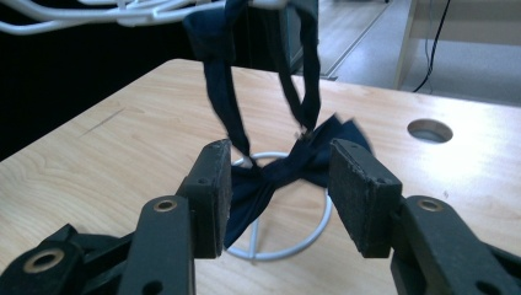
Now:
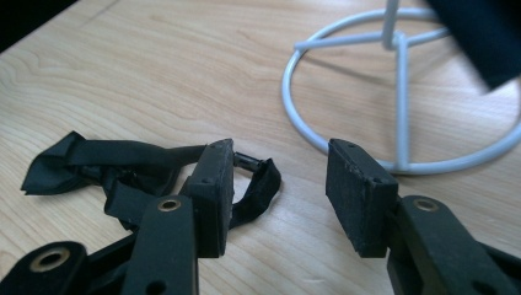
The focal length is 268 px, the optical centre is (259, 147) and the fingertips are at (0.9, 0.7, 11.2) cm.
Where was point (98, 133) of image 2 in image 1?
[84, 224]
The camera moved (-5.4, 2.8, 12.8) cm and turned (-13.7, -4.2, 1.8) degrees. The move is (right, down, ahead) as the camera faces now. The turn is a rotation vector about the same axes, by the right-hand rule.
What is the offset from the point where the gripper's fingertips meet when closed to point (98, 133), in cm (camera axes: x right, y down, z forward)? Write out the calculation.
Match in image 1: (84, 224)
Lens distortion: small
With the camera's turn undone = (84, 224) rotated by (13.7, 4.2, -1.8) degrees = (118, 161)
Disparity in y = 161 − 133 = 28 px
Pixels from centre = 161 − 147 = 14 px
Depth = (focal length × move down − pixels from centre × move ahead) ÷ disparity = (268 × 2.8 − 14 × 12.8) ÷ 28 = (750.4 − 179.2) ÷ 28 = 571.2 ÷ 28 = 20.4 cm
Right of the camera = (x − centre x) × depth ÷ focal length = (98 − 259) × 20.4 ÷ 268 = -12.3 cm
Down from the camera = (y − centre y) × depth ÷ focal length = (133 − 147) × 20.4 ÷ 268 = -1.1 cm
From the fingertips = (right, down, depth) − fingertips = (-12.3, -1.1, 20.4) − (0.9, 0.7, 11.2) = (-13.2, -1.8, 9.2) cm
If I closed now, would that point be between the fingertips? no
